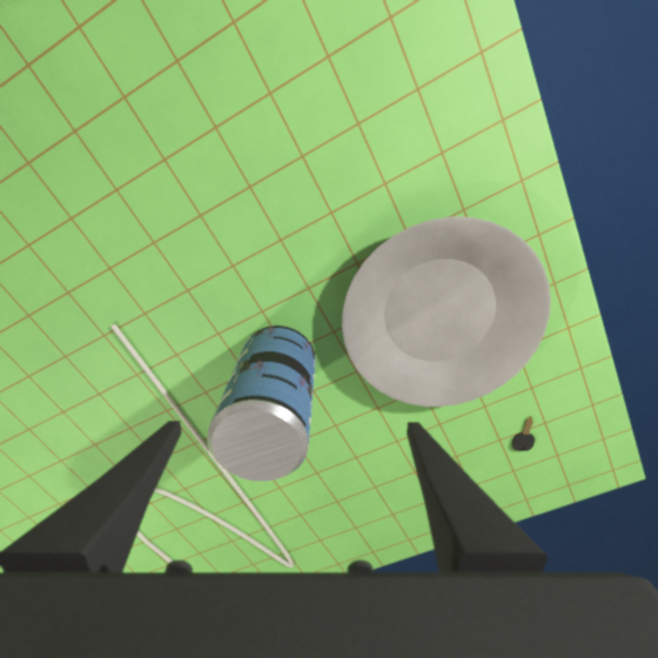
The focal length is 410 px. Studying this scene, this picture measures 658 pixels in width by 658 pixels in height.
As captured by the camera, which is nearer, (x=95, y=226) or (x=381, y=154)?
(x=381, y=154)

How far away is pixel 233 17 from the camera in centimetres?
26.8

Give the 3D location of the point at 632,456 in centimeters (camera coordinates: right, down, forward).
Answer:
(31.0, 13.0, 41.9)

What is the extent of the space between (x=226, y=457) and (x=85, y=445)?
0.241m

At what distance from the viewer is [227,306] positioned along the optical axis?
0.354m

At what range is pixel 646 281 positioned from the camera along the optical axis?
42.79 inches

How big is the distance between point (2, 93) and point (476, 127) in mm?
335

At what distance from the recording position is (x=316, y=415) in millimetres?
401

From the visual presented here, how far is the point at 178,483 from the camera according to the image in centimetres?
44.0

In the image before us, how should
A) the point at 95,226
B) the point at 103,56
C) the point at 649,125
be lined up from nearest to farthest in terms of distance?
the point at 103,56 → the point at 95,226 → the point at 649,125

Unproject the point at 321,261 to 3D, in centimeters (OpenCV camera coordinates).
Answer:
(-0.6, -5.5, 33.6)

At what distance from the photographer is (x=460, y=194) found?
1.027 ft

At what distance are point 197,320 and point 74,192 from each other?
0.134 m

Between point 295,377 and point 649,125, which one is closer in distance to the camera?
point 295,377

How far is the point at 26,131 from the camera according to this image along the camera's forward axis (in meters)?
0.298

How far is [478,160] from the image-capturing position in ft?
0.994

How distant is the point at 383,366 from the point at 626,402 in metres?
1.249
